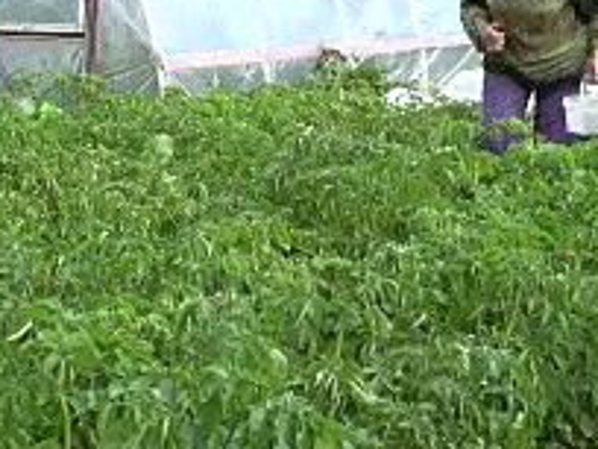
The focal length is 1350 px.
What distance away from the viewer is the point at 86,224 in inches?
139

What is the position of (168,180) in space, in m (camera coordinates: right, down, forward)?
(-0.38, -0.13, 3.92)

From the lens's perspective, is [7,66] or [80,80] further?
[7,66]

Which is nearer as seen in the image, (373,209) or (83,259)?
(83,259)

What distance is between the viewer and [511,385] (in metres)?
2.54

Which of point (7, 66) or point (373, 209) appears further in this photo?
point (7, 66)

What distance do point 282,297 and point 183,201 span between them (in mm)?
1129

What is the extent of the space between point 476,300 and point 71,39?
687 cm

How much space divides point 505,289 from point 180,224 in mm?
1131

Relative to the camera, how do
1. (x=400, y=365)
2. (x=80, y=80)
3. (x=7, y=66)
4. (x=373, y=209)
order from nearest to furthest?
(x=400, y=365), (x=373, y=209), (x=80, y=80), (x=7, y=66)

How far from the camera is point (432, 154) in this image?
4.18m

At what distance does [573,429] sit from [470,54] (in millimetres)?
9638

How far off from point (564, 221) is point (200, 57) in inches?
245

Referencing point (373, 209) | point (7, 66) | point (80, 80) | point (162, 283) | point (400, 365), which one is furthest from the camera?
point (7, 66)

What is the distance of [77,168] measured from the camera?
4206mm

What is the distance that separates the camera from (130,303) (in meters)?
2.57

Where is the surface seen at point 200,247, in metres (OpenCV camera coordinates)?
(-0.22, 0.05, 3.02)

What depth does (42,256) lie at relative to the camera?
318 centimetres

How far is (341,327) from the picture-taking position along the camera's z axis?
2.62m

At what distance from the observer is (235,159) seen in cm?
459

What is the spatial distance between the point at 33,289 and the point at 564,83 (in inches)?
134

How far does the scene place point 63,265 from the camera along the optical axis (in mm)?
3046

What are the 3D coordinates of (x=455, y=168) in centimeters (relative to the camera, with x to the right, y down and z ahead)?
(47, -17, 402)
